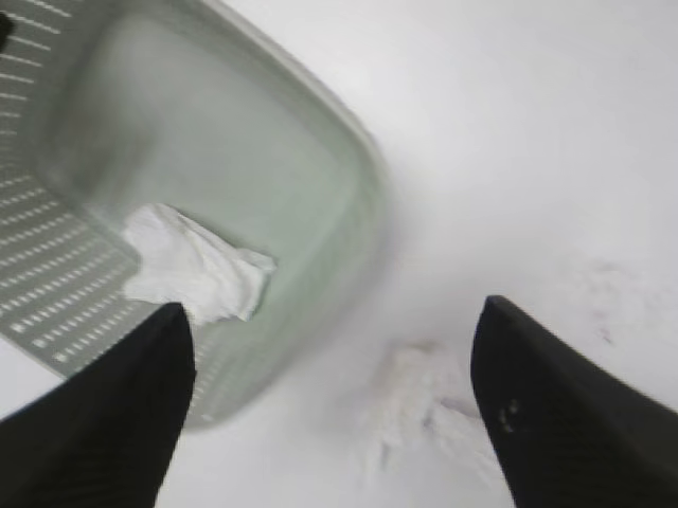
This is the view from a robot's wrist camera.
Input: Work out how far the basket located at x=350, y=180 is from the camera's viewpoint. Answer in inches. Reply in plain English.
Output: In camera coordinates, the basket located at x=350, y=180 has a depth of 11.1 in.
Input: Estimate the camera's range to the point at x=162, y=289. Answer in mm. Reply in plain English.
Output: The point at x=162, y=289 lies at roughly 301 mm from the camera.
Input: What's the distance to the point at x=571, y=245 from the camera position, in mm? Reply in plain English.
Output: Looking through the camera, the point at x=571, y=245 is about 277 mm away.
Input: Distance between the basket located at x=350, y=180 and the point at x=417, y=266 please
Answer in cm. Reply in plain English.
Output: The segment joining the basket located at x=350, y=180 and the point at x=417, y=266 has a length of 6.1 cm.
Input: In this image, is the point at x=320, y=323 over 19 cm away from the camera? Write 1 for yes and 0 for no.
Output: 1
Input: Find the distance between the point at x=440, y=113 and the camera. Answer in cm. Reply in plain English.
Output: The depth of the point at x=440, y=113 is 27.4 cm.
